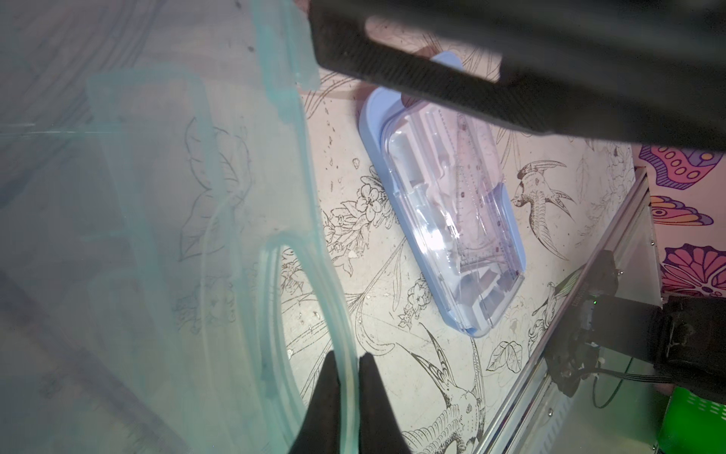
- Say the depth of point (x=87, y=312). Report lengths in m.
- 0.111 m.
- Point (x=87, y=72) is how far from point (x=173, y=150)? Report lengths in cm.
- 4.0 cm.
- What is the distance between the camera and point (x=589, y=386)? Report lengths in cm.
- 37.0 cm.
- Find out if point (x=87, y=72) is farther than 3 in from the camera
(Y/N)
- Y.
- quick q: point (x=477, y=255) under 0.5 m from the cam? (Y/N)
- Y.
